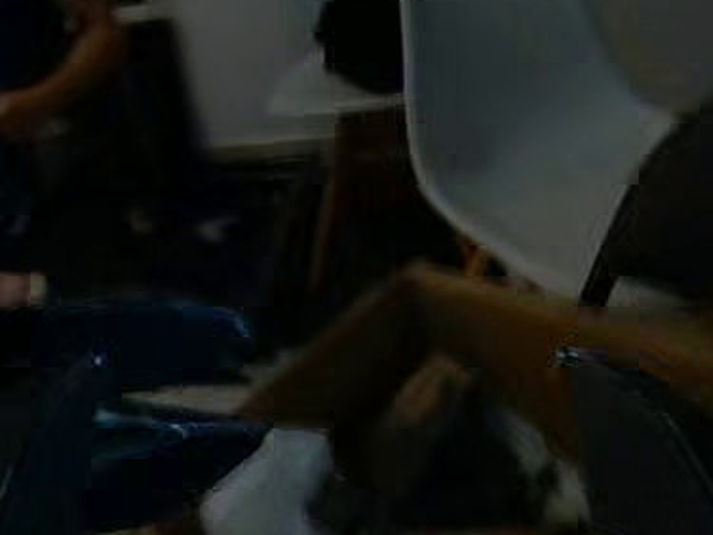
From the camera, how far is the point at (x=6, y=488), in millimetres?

72

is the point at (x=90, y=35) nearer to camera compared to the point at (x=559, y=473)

no

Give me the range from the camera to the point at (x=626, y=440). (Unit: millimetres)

94

